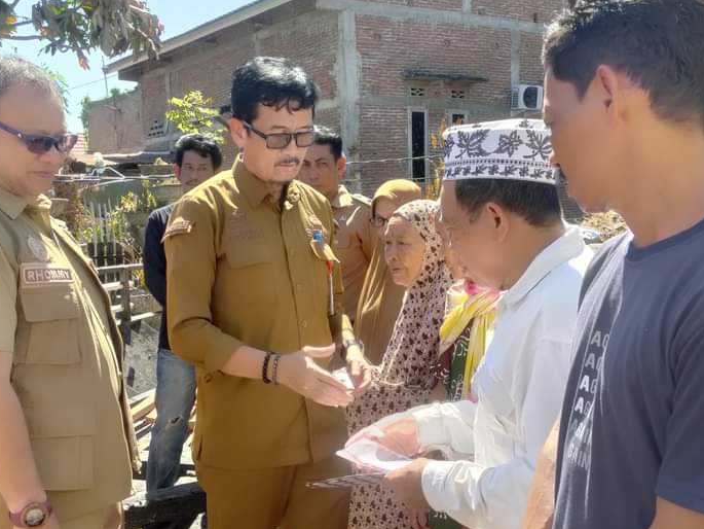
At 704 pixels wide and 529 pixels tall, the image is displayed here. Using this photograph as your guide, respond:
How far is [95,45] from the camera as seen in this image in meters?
15.0

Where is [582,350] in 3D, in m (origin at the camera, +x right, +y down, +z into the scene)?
(0.40, 0.15, 1.32)

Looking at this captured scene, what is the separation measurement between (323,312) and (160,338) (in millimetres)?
2272

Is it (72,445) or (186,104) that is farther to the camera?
(186,104)

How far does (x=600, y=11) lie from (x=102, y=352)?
5.13 ft

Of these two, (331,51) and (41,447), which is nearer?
(41,447)

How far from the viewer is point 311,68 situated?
16836 mm

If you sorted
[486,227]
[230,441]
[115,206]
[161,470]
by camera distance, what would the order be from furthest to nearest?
[115,206] > [161,470] > [230,441] > [486,227]

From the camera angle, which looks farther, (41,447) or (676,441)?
(41,447)

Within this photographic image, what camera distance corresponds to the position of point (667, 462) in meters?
1.00

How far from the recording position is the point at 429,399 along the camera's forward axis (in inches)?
112

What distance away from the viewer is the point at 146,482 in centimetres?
470

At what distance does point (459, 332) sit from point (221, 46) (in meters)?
18.0

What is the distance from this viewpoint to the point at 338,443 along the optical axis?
2.55 meters

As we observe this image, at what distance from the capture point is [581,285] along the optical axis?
1.57 m

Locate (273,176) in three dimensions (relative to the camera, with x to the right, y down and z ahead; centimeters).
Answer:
(-25, -28, 247)

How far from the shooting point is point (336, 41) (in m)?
16.3

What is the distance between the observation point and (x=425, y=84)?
1756 cm

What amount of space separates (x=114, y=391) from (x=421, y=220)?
1393 millimetres

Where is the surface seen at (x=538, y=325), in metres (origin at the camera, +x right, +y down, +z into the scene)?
(0.40, 0.13, 1.64)

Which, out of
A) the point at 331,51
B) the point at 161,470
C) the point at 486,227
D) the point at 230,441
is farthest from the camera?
the point at 331,51

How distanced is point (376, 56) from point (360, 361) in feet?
48.6

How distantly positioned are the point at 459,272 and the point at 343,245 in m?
2.17
